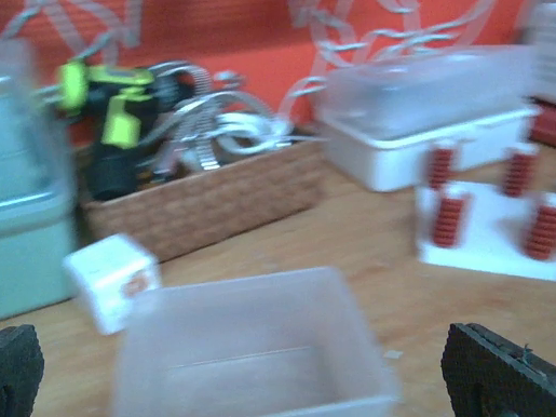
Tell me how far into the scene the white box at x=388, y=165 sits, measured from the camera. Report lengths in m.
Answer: 0.507 m
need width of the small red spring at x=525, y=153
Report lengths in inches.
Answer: 1.1 in
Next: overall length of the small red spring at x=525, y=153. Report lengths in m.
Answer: 0.060 m
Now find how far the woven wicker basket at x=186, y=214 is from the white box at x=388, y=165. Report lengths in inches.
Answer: 10.0 in
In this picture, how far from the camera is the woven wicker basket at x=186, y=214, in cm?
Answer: 41.7 cm
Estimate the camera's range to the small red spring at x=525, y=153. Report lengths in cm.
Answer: 44.8 cm
